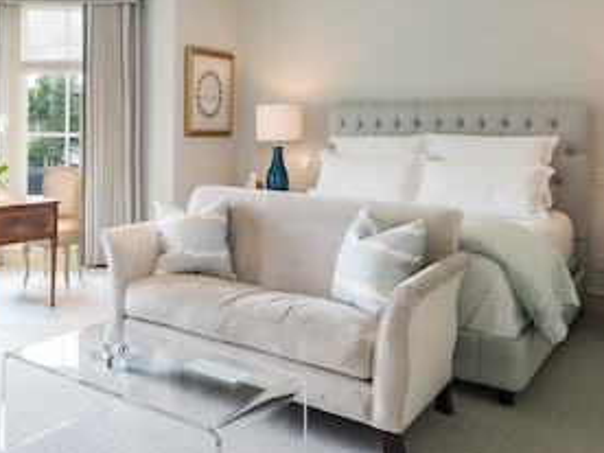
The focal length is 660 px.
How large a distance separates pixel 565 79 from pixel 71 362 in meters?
3.77

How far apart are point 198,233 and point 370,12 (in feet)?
9.33

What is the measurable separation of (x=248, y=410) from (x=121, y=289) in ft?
3.73

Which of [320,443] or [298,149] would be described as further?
[298,149]

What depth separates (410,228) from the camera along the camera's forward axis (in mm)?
2877

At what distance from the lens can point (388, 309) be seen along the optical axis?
97.9 inches

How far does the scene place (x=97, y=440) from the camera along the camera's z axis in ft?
8.45

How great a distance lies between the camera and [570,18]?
471cm

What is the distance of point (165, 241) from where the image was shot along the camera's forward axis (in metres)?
3.32

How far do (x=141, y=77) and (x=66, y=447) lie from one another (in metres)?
3.43

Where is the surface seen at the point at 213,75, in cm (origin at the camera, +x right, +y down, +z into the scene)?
(-75, -127, 548)

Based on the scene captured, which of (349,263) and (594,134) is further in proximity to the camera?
(594,134)

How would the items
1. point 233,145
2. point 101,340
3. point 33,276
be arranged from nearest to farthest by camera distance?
point 101,340, point 33,276, point 233,145

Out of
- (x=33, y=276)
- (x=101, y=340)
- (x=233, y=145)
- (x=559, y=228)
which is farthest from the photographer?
(x=233, y=145)

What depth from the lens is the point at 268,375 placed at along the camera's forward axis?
253 centimetres

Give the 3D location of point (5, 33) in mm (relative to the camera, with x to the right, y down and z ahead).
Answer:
(-2422, -1573, 4957)

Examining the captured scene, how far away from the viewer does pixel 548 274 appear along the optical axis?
3.38 m

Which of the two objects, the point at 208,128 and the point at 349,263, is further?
the point at 208,128

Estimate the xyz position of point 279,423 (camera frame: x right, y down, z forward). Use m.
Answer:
(-0.12, 0.78, 2.84)

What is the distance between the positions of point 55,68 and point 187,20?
1169 mm

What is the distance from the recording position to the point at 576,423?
3.18 meters

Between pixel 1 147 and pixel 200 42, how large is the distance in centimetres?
187

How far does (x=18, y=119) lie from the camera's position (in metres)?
5.13
